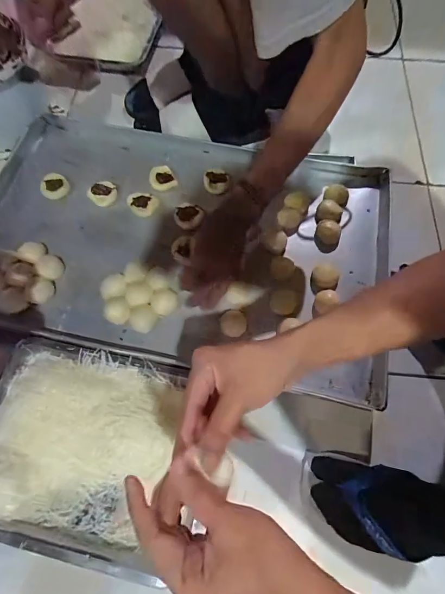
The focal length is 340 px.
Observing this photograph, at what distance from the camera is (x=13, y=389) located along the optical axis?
490 mm

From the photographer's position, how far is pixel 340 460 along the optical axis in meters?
0.473

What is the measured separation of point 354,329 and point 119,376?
1.141 ft

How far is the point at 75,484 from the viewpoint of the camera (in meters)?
0.475

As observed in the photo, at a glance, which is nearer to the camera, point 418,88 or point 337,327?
point 337,327

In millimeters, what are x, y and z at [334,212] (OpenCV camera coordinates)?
(199, -151, 600)

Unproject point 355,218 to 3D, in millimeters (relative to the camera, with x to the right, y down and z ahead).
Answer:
(243, -144, 617)

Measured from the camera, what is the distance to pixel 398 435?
53.7 cm

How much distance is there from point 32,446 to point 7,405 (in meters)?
0.068

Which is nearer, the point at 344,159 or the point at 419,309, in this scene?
the point at 419,309

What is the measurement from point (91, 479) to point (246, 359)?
1.132 ft

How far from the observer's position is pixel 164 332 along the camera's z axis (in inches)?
21.35

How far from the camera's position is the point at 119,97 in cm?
83.4

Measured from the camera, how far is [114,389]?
49.4 centimetres

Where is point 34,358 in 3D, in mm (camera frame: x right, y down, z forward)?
(-297, 97, 532)

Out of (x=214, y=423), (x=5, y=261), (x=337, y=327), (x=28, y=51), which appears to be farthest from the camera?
(x=28, y=51)

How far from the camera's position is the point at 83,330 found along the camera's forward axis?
1.808 ft

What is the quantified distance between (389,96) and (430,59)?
0.145 metres

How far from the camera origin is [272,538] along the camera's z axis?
0.235 meters

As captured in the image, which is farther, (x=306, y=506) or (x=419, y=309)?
(x=306, y=506)

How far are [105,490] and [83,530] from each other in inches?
1.96

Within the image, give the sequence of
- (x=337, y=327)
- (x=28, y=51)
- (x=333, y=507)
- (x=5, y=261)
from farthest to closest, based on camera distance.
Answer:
1. (x=28, y=51)
2. (x=5, y=261)
3. (x=333, y=507)
4. (x=337, y=327)

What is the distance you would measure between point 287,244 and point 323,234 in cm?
6.4
